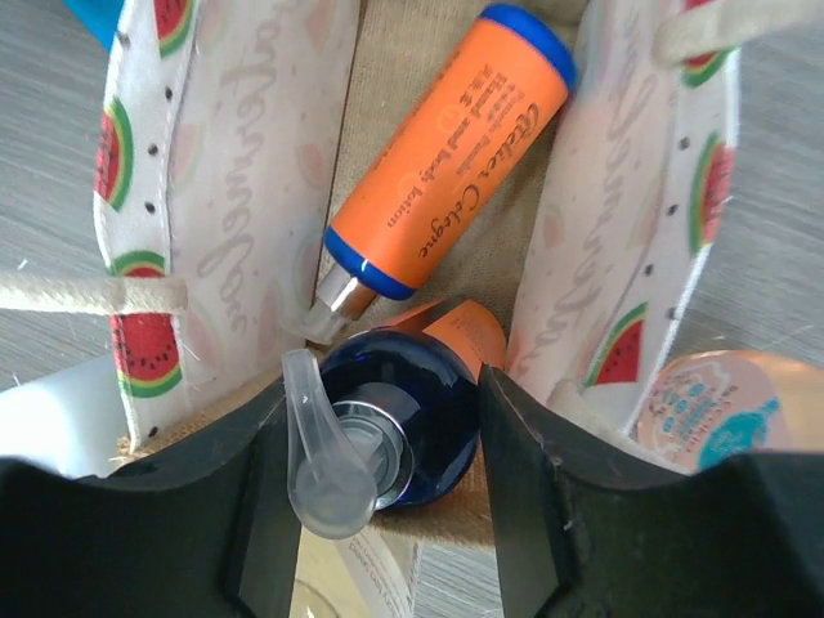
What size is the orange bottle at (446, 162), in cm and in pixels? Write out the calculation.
Actual size ≈ 18.8 cm
Edge pixels: (317, 341), (545, 26)
Apparent size = sqrt((545 - 317)^2 + (341 - 26)^2) = 389 px
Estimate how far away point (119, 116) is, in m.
0.145
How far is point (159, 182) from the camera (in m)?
0.159
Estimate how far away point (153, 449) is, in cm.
16.2
